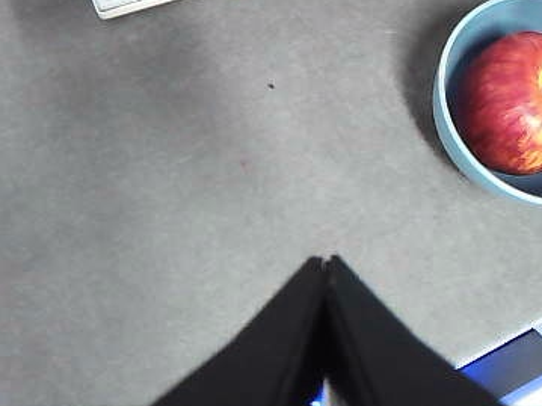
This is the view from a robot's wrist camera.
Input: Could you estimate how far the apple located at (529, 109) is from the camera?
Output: Its depth is about 0.347 meters.
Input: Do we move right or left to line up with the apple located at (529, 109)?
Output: From what I can see, right.
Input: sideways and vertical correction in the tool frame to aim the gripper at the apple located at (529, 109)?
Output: It's 0.104 meters right and 0.035 meters down.
